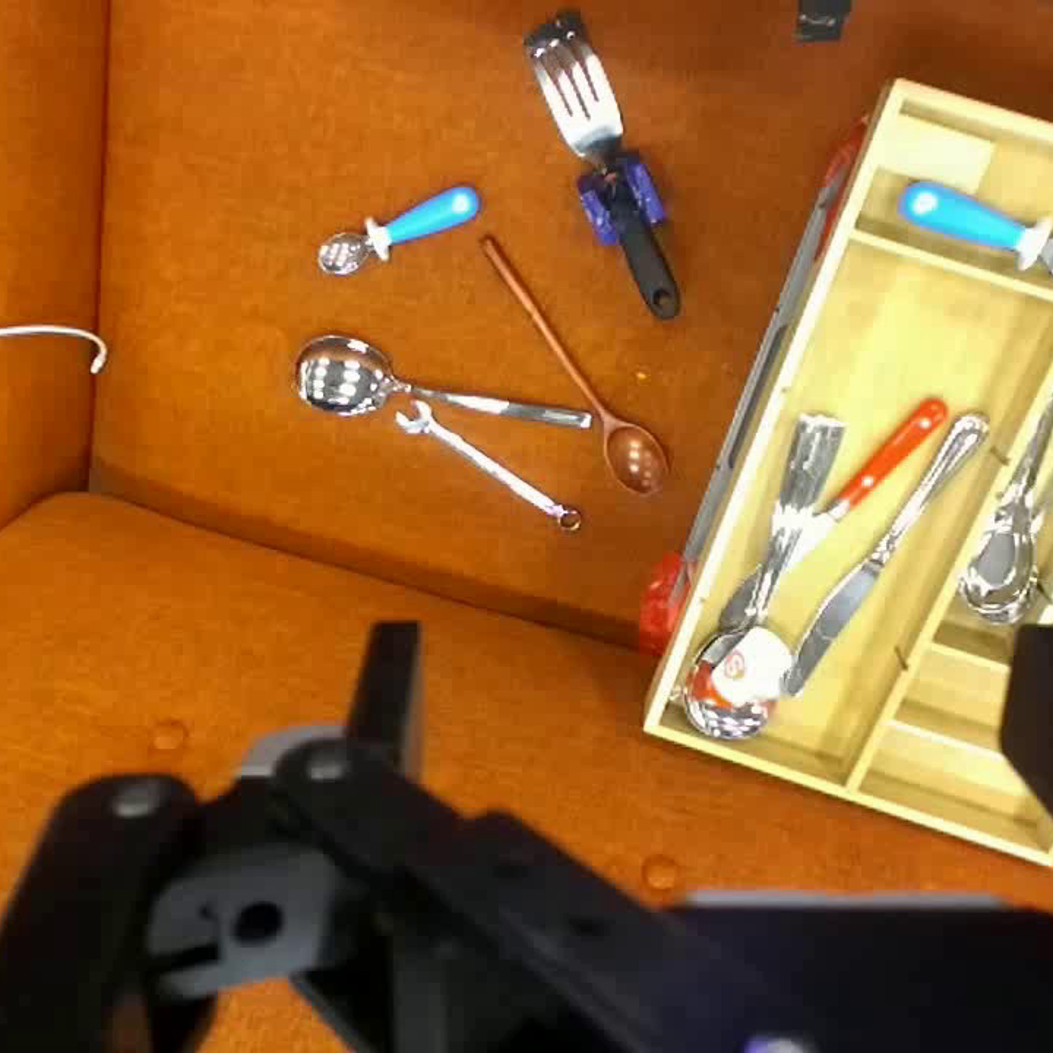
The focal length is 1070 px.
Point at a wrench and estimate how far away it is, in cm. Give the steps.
Position in the image: (421, 426)
Edges: (415, 417), (574, 530)
Apparent size = √((574 - 415)² + (530 - 417)²) = 195 px
Real size ≈ 16.0 cm
Distance = focal length × real size / apparent size = 1070 × 16.0 / 195 = 87.8 cm
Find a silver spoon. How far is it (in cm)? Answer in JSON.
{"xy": [342, 367], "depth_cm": 84.7}
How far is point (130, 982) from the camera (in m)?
0.084
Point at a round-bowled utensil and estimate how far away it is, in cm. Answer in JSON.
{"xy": [635, 455], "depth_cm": 84.2}
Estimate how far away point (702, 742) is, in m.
0.770
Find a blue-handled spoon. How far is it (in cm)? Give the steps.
Position in the image: (454, 206)
Edges: (319, 262), (478, 197)
Apparent size = √((478 - 319)² + (262 - 197)²) = 172 px
Real size ≈ 13.3 cm
Distance = focal length × real size / apparent size = 1070 × 13.3 / 172 = 82.7 cm
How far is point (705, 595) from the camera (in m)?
0.720
